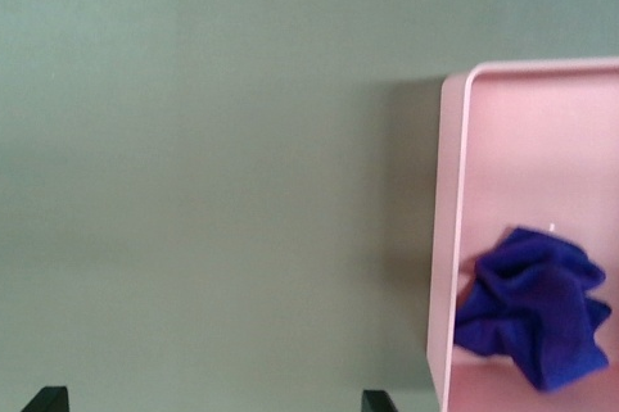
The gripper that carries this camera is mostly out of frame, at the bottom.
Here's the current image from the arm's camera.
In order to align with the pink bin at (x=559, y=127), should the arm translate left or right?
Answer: right
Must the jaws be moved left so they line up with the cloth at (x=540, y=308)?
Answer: No.
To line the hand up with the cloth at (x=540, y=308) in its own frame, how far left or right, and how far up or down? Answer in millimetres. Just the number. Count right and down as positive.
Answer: [285, 59]
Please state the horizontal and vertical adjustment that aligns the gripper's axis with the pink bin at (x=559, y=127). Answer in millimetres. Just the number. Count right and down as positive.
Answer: [297, -111]
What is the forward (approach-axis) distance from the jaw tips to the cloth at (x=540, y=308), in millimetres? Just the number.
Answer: 296
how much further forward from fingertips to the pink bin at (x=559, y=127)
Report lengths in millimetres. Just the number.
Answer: 305
